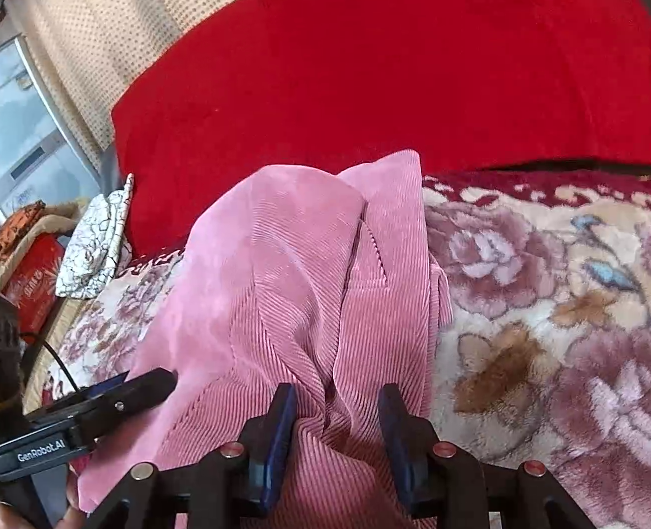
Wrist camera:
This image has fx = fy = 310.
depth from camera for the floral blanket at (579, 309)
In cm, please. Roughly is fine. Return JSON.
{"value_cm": 15}
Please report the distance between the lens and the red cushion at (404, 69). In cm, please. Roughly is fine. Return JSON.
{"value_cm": 38}
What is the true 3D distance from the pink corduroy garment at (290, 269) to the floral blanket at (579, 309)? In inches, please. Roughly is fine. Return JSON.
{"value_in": 7}
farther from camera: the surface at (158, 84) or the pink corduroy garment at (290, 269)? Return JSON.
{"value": "surface at (158, 84)"}
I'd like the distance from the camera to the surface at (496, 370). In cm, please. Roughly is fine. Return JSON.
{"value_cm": 15}
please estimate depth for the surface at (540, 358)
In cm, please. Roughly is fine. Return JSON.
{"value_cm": 14}
